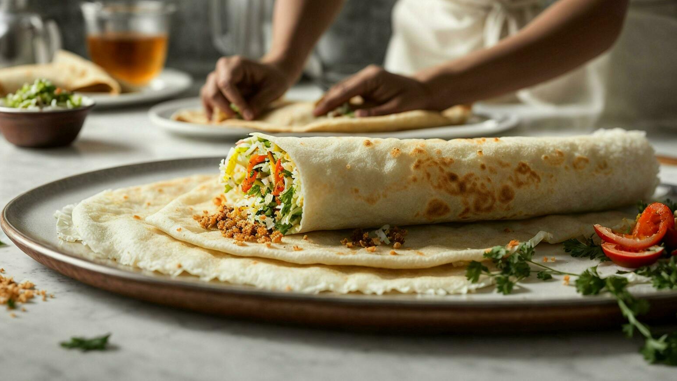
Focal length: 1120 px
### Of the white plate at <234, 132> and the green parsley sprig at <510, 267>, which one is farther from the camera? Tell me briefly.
The more distant is the white plate.

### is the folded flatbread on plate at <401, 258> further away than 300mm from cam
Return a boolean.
true

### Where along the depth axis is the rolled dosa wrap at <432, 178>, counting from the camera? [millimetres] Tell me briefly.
613mm.

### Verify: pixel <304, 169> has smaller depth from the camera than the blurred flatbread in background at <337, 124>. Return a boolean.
true

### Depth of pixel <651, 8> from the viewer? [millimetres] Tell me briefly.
I'd say 971mm.

